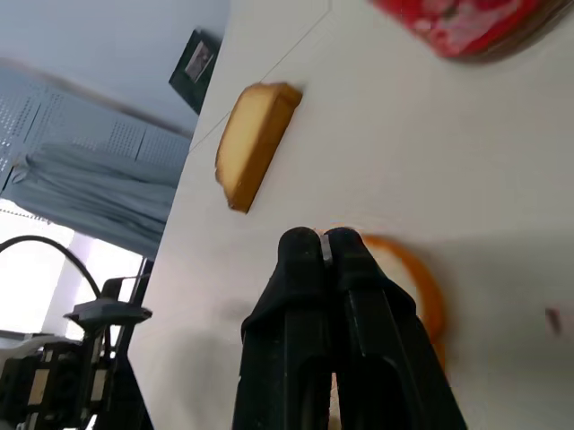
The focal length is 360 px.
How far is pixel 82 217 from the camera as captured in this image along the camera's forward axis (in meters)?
1.226

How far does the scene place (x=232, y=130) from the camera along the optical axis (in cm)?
36.7

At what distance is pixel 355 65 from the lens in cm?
22.6

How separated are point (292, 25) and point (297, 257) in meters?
0.354

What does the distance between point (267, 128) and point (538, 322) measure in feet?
0.767

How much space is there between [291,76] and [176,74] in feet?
2.854

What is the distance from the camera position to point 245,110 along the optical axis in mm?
347

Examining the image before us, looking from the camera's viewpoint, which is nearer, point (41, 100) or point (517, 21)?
point (517, 21)

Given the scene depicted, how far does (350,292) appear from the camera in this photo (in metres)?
0.068

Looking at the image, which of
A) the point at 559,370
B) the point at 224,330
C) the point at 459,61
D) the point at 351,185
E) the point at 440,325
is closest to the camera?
the point at 559,370

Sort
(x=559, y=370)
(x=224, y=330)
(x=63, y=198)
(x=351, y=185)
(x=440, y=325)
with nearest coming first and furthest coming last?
(x=559, y=370) < (x=440, y=325) < (x=351, y=185) < (x=224, y=330) < (x=63, y=198)

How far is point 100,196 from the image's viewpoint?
1.254 metres

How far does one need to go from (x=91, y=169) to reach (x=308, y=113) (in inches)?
48.38

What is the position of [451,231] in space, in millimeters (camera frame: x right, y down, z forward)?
(61, 6, 128)

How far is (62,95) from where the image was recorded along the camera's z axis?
128.5 cm

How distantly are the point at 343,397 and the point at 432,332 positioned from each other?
0.064 metres

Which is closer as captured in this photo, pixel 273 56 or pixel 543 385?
pixel 543 385

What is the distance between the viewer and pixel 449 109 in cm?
14.7

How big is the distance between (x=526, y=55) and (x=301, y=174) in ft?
0.478

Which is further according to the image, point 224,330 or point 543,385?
point 224,330

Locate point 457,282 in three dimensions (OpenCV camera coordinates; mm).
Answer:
(59, 22, 119)

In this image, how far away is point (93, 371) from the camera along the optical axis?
0.761 feet

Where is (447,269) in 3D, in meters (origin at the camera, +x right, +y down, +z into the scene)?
(0.058, 0.019, 0.125)
